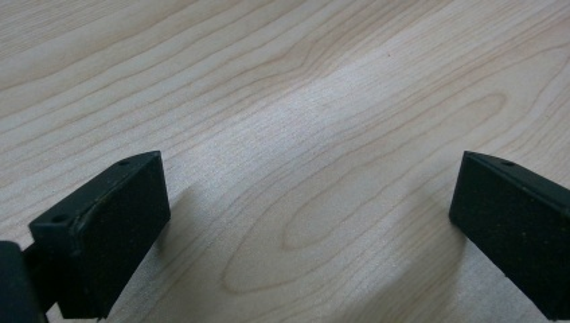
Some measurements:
Prompt: Next: depth of pixel (488, 55) minus depth of pixel (511, 275). Answer in inches.
Response: 2.2 in.

Prompt: Looking at this photo, what's the depth of pixel (211, 20) in inches?
Response: 5.2 in.

Prompt: What distance is pixel (243, 106) from the camera at in inches?
Response: 4.4 in.

Prompt: Checking: how far is pixel (238, 46) from my camera right now in inches?
Response: 4.9 in.

